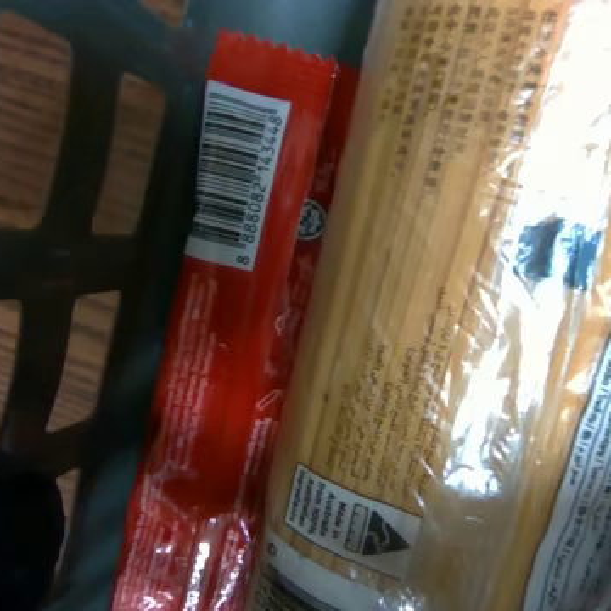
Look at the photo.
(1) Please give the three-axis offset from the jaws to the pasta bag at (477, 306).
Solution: 20 millimetres right, 38 millimetres up and 1 millimetre back, gripper frame.
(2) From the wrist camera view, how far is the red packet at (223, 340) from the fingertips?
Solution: 40 millimetres from the fingertips.
